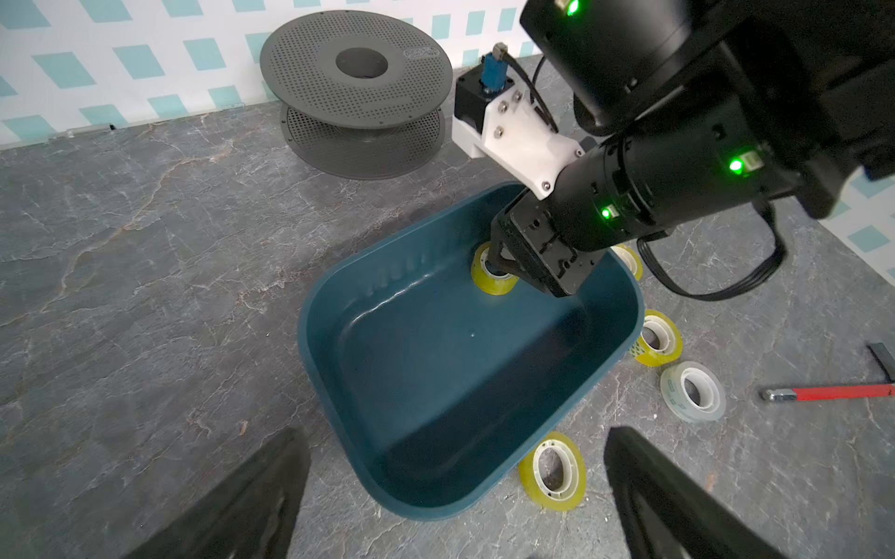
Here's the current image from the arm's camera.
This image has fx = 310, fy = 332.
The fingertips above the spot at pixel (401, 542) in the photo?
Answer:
Yes.
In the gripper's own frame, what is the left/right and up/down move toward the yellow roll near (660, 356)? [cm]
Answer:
18.9 cm to the right, then 10.5 cm down.
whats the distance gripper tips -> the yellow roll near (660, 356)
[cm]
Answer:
Around 26.8 cm.
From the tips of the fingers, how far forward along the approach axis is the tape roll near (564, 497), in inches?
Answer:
Around 2.6 in.
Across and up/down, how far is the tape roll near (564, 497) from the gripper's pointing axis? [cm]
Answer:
7.9 cm to the right, then 14.5 cm down.
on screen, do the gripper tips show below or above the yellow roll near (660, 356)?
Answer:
Below.
